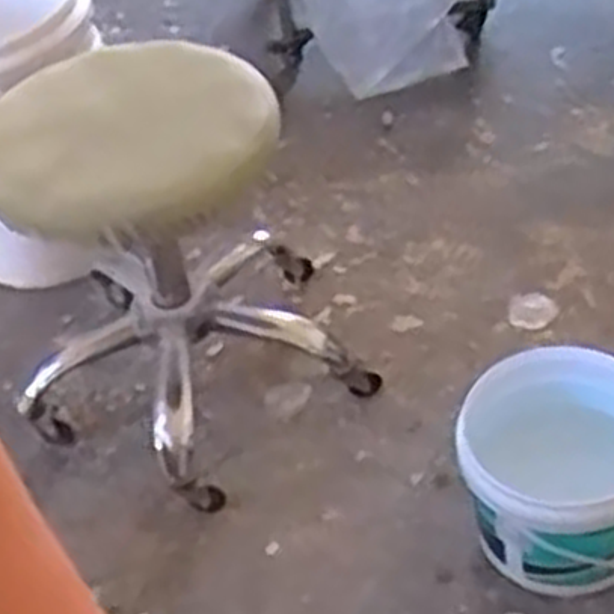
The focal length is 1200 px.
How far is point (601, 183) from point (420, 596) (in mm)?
791

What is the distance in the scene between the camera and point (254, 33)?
2395mm

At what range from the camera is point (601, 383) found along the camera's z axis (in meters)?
1.34

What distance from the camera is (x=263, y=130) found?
1370 millimetres

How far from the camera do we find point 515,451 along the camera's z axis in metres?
1.29

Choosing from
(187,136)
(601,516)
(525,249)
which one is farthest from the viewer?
(525,249)

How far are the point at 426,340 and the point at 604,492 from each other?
51.3cm

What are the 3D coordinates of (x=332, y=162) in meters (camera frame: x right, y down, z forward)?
(0.044, -0.248, 2.050)

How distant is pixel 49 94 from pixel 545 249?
764mm

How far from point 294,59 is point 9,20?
2.336 ft

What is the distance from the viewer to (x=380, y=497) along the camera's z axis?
150.4 cm

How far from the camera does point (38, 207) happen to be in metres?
1.33

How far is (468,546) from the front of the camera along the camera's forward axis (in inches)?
55.64

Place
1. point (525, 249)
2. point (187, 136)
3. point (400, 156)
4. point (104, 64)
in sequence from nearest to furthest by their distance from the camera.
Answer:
point (187, 136)
point (104, 64)
point (525, 249)
point (400, 156)

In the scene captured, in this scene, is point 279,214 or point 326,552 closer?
point 326,552

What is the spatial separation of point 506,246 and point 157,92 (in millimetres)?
626

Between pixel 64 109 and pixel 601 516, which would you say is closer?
pixel 601 516

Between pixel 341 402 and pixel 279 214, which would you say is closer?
pixel 341 402

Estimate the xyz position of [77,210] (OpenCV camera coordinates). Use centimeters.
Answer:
(-24.8, -10.5, 131.9)

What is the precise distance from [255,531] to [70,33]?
73.6cm

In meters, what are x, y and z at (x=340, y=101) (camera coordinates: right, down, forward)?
(0.060, -0.374, 2.182)

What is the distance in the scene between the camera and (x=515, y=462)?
1277 millimetres

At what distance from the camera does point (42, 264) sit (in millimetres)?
1838
